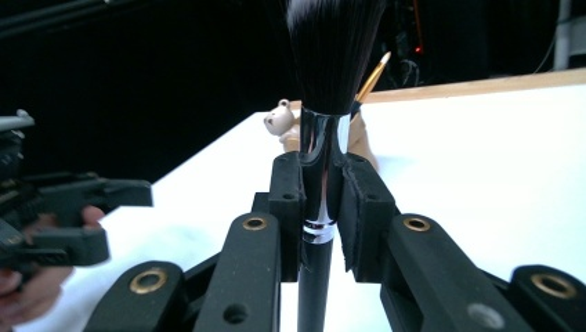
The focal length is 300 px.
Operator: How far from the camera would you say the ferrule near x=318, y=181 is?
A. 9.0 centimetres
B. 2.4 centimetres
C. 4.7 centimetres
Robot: A. 9.0 centimetres
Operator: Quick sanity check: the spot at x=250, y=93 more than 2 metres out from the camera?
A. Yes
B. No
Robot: B. No
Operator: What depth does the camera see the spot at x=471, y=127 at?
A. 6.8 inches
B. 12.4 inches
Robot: B. 12.4 inches
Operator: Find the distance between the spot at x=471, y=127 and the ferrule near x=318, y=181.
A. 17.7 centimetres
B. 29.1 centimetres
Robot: B. 29.1 centimetres
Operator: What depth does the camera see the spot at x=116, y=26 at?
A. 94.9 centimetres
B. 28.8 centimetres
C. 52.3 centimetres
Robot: A. 94.9 centimetres
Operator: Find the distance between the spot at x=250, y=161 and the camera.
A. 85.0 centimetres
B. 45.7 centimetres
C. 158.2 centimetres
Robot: B. 45.7 centimetres
